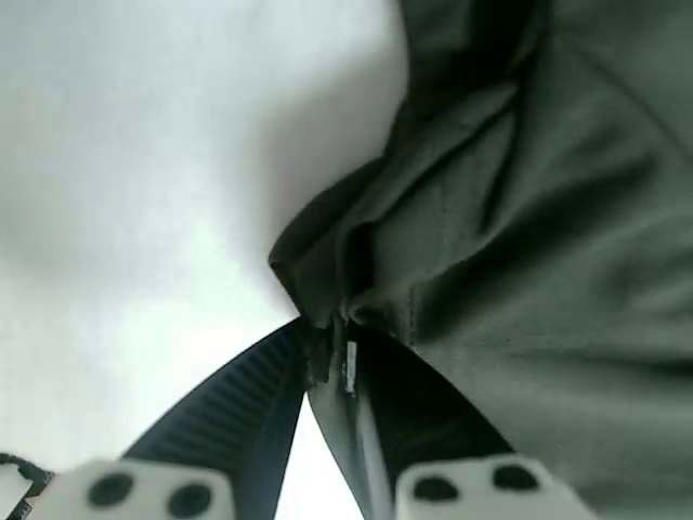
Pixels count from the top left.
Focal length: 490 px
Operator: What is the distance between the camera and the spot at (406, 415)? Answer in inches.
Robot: Around 3.6 inches.
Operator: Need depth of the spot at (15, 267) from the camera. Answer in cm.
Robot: Around 11.6 centimeters.
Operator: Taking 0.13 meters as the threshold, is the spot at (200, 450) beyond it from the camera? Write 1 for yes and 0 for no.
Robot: 0
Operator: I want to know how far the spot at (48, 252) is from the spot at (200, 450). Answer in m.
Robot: Around 0.064 meters.
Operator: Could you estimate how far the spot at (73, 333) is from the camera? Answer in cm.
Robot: Around 12.3 centimeters.
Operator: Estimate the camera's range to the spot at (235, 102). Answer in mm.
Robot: Around 93 millimeters.
